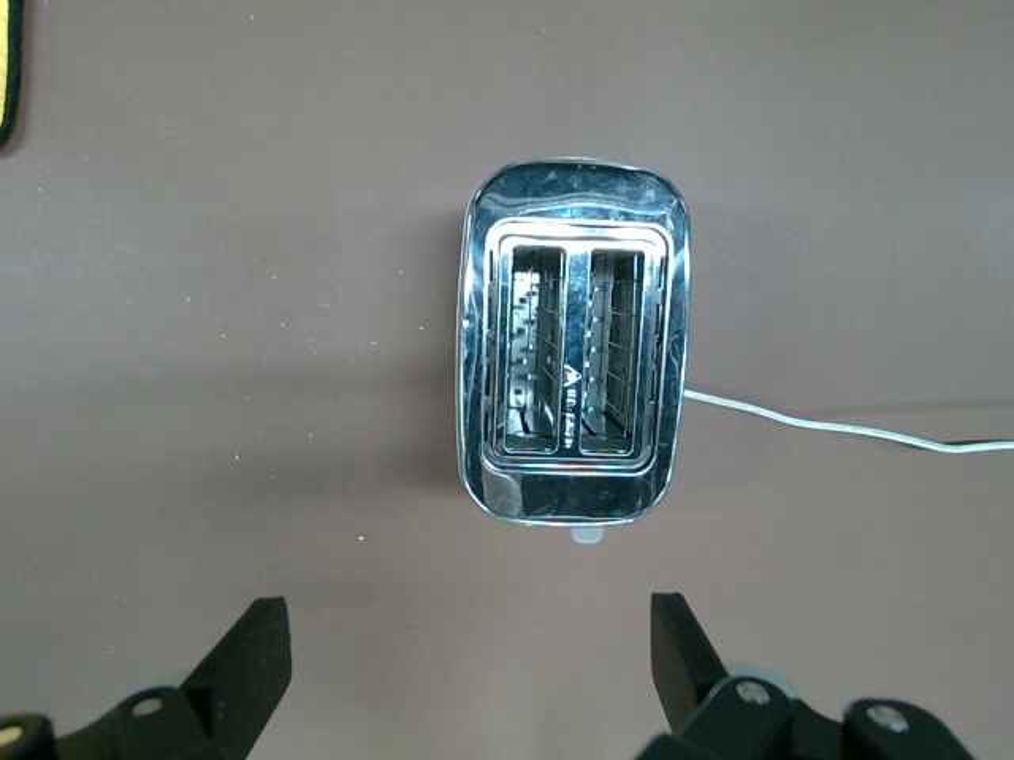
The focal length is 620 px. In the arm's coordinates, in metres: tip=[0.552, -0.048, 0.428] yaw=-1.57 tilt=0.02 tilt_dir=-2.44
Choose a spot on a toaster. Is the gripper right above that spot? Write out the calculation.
Toaster: pixel (574, 380)
Spot straight below the gripper: (486, 421)
Error right in the image ≈ 0.059 m
Error up in the image ≈ 0.027 m
Image right, in the arm's axes = (cos(yaw), sin(yaw)) = (cos(-1.57), sin(-1.57)) = (0.001, -1.000)
Image up, in the arm's axes = (-sin(yaw), cos(yaw)) = (1.000, 0.001)
Move = error right × image right + error up × image up = 0.059 × (0.001, -1.000) + 0.027 × (1.000, 0.001) = (0.027, -0.059) m
New position = tip + move = (0.552, -0.048) + (0.027, -0.059) = (0.579, -0.107) m
Distance to move = √(0.027² + (-0.059)²) = 0.065 m
Lined up (within 0.02 m)? 0.065 ≥ 0.02, so no
